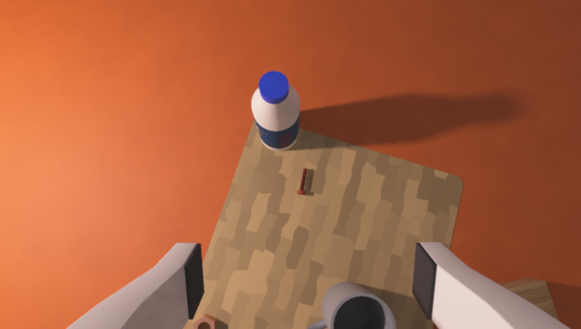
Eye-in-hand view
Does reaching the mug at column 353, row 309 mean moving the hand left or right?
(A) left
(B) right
B
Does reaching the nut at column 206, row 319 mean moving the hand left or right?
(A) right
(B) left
B
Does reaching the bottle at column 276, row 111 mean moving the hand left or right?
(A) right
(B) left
B
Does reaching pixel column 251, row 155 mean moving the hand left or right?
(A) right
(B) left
B
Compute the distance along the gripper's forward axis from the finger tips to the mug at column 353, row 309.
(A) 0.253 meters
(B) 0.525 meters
A
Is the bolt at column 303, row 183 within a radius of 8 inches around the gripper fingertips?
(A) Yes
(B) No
B
